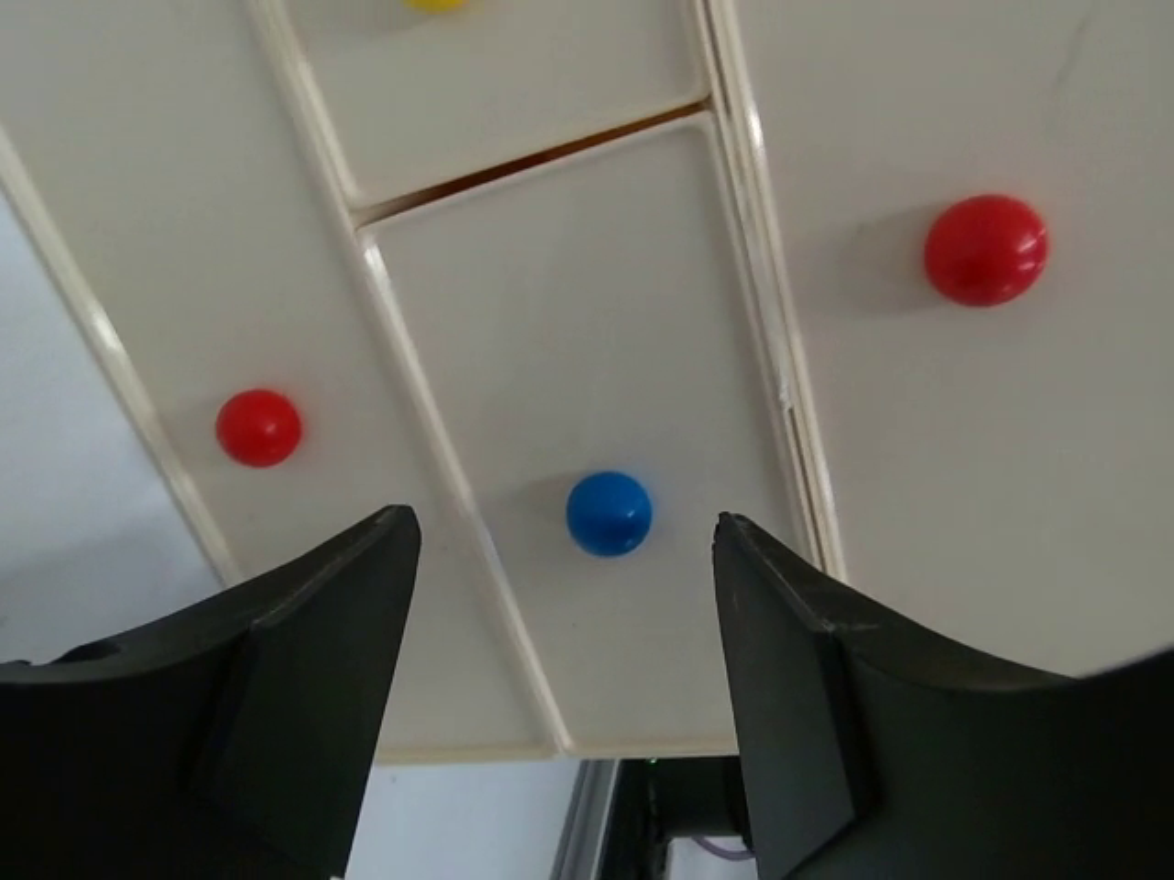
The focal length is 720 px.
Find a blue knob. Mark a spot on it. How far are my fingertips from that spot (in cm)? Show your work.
Where the fingertips would meet: pixel (557, 527), depth ≈ 14.9 cm
Blue knob: pixel (609, 505), depth ≈ 16.0 cm
Ahead = object depth - fingertip depth = 16.0 - 14.9 = 1.1 cm
Right of the fingertips ≈ 1.1 cm
Down from the fingertips ≈ -0.4 cm
Distance = √(ahead² + right² + down²) = √(1.1² + 1.1² + (-0.4)²) = 1.6 cm
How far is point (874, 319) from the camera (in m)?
0.139
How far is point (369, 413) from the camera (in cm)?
17.3
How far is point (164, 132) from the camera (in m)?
0.154
